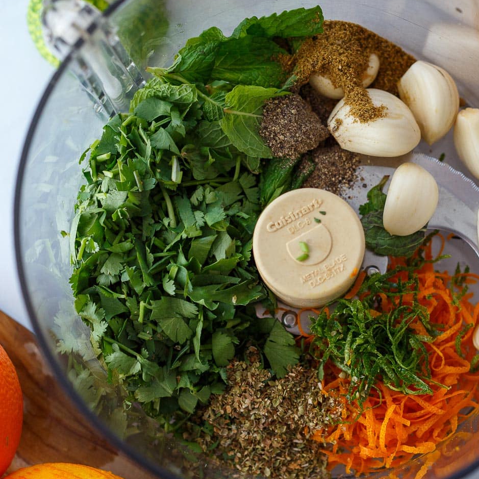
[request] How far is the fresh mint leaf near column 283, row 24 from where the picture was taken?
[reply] Estimated at 15.2 in.
